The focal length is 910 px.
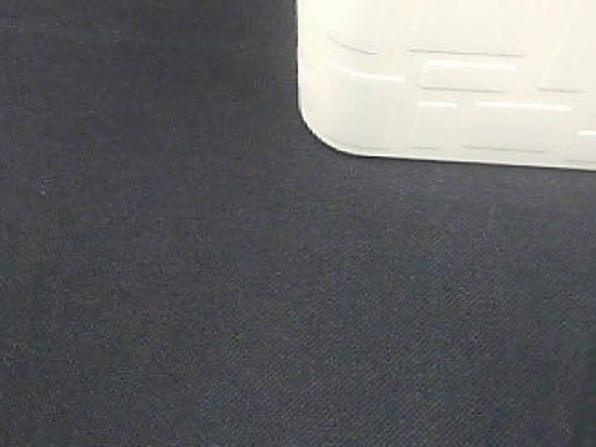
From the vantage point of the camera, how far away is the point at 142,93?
0.447 m

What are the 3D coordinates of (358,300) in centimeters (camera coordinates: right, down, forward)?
(2.6, 3.3, 39.4)

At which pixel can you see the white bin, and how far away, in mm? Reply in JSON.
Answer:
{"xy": [556, 26], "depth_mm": 336}

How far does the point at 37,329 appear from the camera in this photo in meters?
0.379

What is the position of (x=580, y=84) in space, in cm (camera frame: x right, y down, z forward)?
(11.4, -5.6, 36.7)

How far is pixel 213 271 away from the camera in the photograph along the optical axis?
1.304 feet

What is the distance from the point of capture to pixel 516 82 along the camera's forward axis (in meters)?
0.368

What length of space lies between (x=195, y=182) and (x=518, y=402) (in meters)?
0.170

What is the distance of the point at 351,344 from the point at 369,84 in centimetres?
10.9

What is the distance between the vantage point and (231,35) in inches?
18.54

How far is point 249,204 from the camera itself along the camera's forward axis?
1.367ft

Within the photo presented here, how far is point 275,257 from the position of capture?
0.403 meters

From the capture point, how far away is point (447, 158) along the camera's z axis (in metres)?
0.425

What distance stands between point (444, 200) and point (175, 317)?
0.443 ft

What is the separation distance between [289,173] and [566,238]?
0.424 ft
